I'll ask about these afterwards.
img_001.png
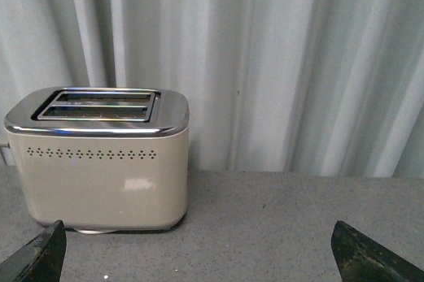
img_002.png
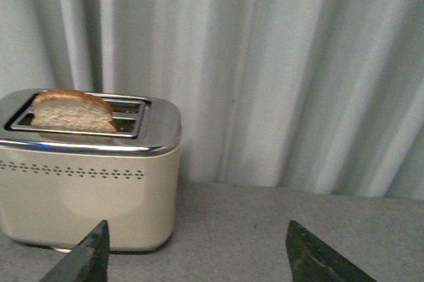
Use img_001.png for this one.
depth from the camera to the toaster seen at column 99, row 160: 42.1 centimeters
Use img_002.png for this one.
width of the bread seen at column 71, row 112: 4.7 centimeters
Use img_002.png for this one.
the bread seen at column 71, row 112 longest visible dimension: 9.6 centimeters
